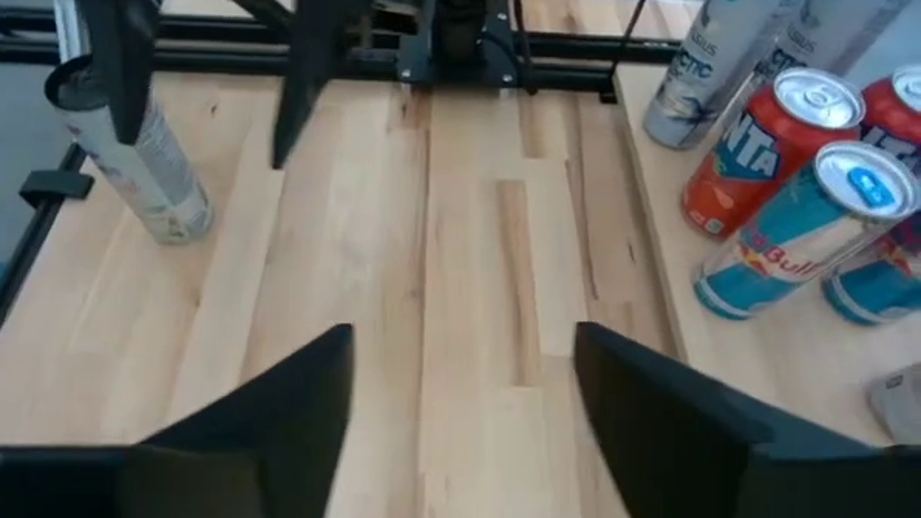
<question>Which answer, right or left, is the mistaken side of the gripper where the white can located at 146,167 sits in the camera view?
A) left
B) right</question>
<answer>B)</answer>
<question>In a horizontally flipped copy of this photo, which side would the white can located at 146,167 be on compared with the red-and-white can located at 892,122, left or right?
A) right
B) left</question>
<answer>A)</answer>
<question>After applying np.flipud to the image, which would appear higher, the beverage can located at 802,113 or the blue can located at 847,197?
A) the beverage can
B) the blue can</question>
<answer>B)</answer>
